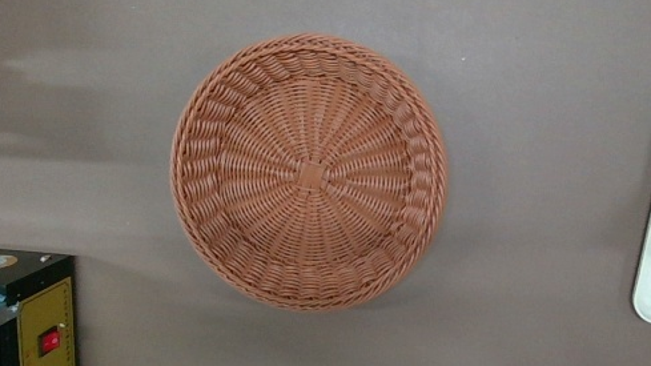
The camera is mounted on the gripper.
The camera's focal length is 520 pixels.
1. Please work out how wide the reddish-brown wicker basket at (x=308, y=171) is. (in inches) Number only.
11.4
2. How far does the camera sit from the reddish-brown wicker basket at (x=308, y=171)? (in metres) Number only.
0.593
